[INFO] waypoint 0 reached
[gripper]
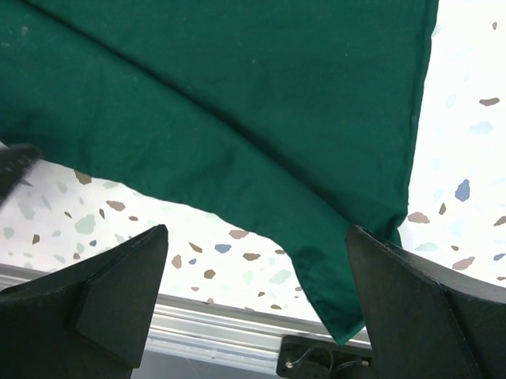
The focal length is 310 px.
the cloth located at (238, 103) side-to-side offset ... 17 mm to the left
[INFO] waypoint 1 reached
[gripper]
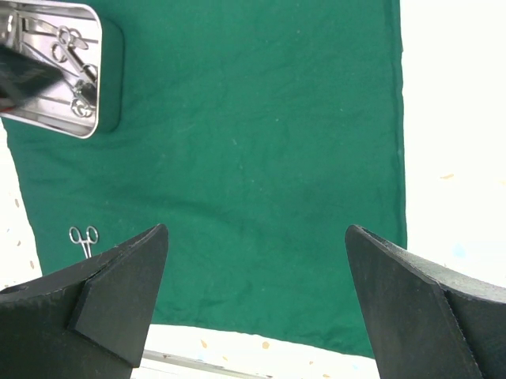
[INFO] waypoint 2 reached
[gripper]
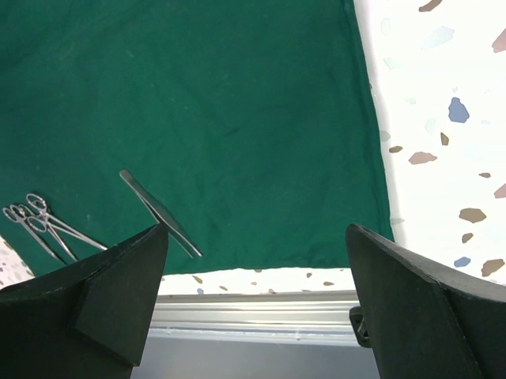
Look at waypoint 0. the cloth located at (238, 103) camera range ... 264 mm
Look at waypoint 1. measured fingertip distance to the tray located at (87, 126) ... 409 mm
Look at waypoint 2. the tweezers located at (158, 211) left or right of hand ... Left
